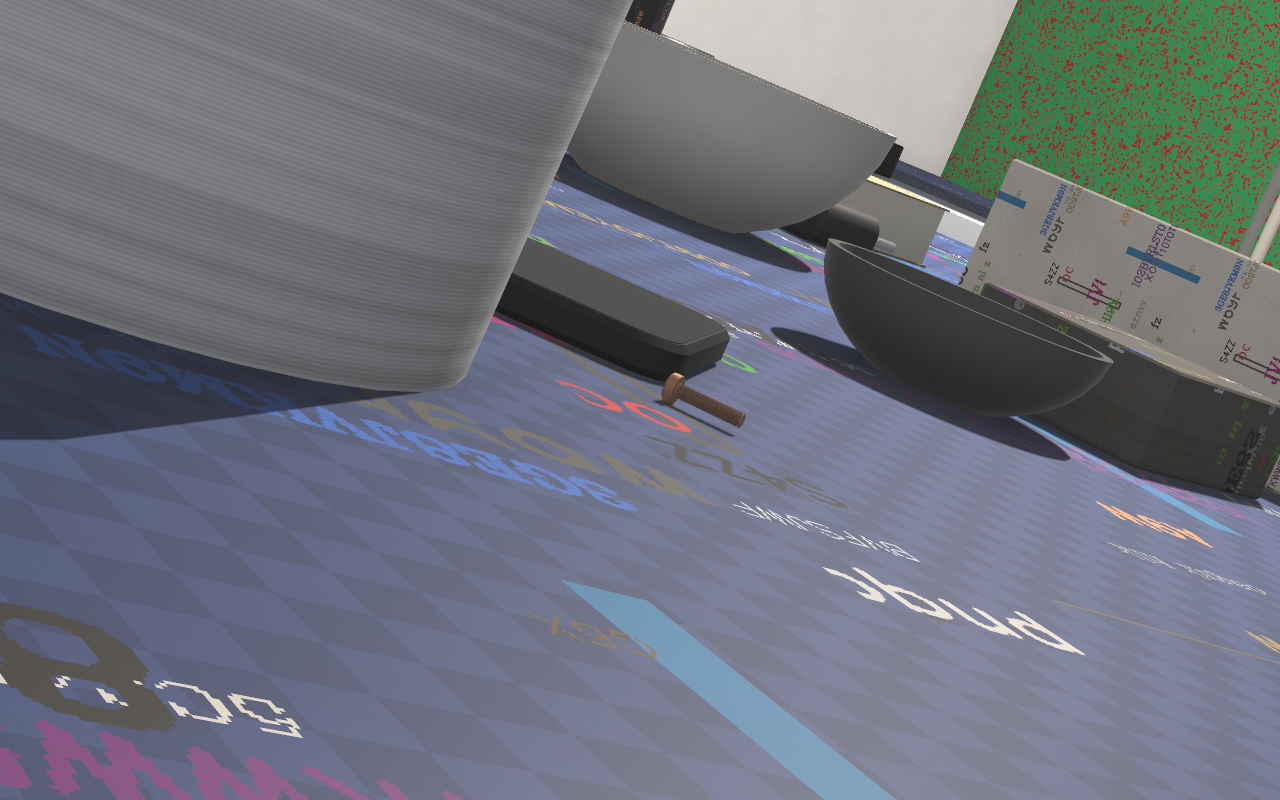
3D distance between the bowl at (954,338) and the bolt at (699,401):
20cm
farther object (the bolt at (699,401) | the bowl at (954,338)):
The bowl
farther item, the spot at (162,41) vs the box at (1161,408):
The box at (1161,408)
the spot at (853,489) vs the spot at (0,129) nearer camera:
The spot at (0,129)
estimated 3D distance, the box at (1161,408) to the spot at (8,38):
46cm
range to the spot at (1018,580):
44cm
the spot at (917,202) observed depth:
124cm
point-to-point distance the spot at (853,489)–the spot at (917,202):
79cm
